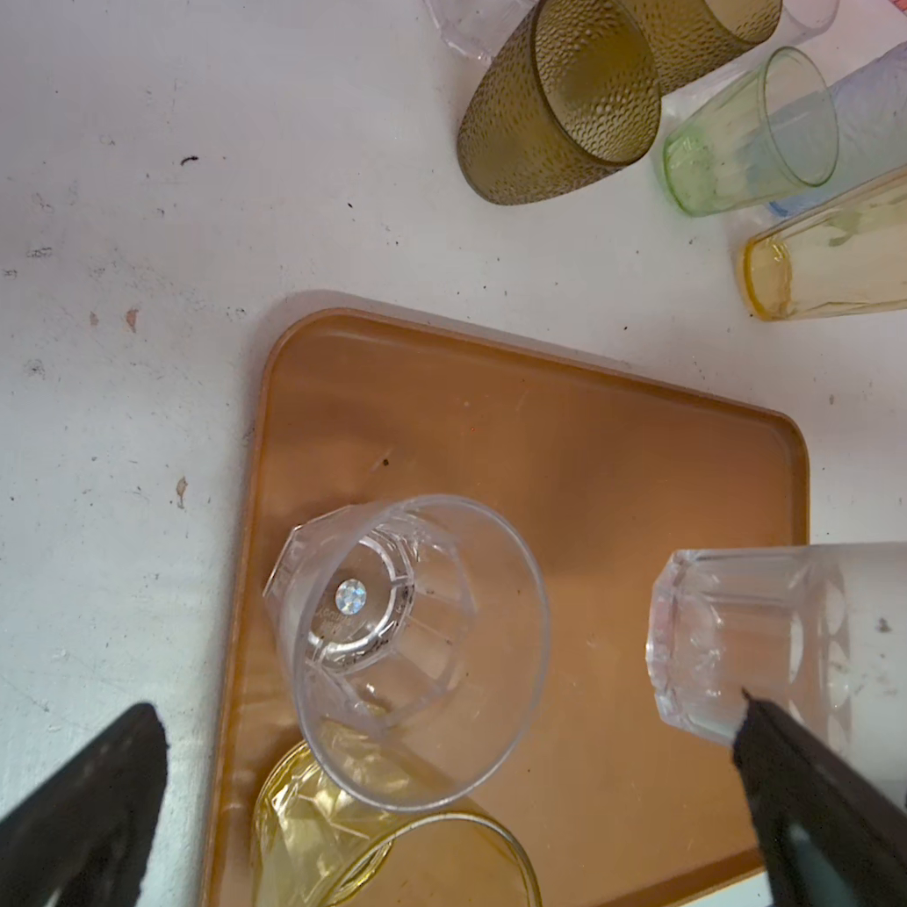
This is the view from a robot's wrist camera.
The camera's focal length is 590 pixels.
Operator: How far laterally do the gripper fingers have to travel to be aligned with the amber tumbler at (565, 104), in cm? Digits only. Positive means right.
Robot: +5.0
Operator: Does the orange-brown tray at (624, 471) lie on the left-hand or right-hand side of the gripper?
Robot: right
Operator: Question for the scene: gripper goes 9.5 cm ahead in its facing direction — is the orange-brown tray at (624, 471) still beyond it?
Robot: Yes
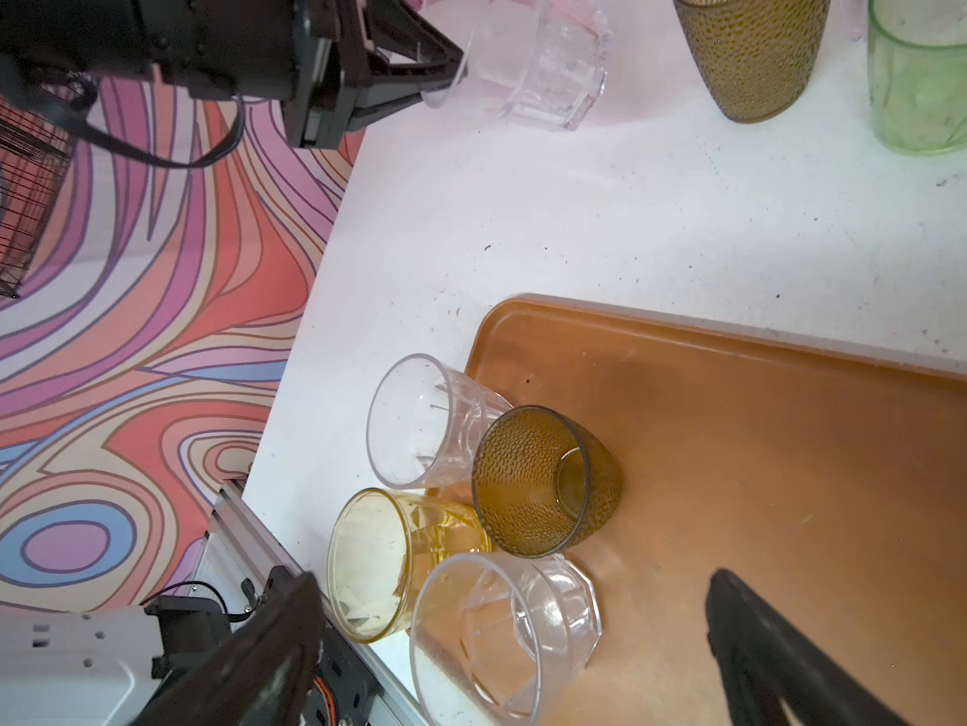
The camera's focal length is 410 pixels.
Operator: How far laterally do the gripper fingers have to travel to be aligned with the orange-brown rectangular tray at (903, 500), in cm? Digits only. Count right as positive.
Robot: +18.6
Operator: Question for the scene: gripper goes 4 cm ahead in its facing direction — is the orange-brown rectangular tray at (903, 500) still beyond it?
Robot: Yes
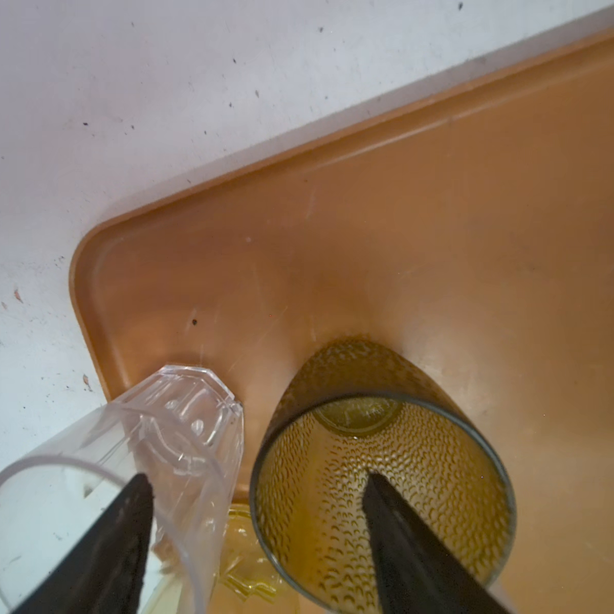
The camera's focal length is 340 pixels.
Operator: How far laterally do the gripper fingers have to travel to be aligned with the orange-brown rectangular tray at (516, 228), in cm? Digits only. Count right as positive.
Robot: +11.2
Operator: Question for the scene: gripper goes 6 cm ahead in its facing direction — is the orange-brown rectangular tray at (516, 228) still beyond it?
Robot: Yes
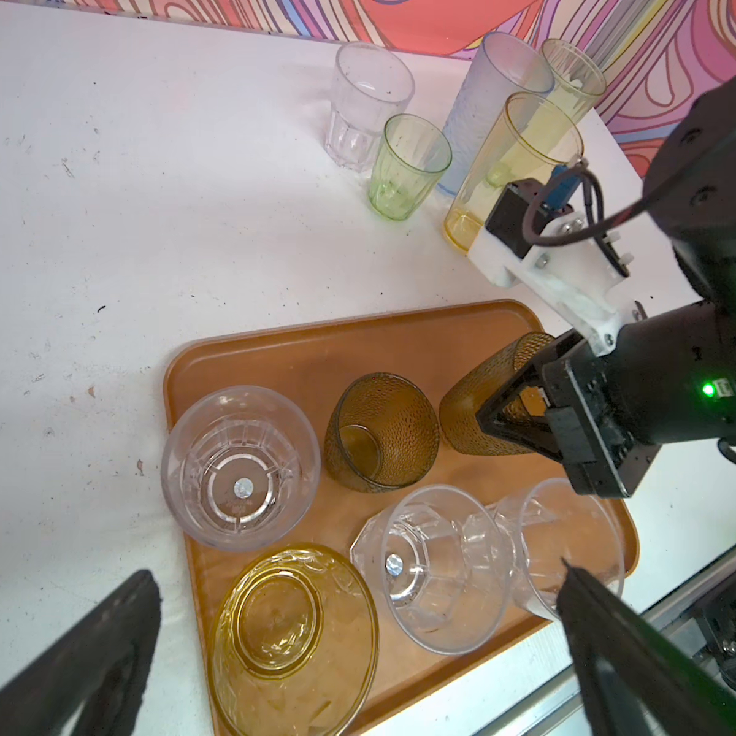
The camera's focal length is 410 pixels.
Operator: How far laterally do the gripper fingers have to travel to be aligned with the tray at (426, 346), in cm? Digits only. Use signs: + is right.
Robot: +7.1
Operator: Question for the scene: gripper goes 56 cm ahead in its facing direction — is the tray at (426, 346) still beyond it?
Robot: No
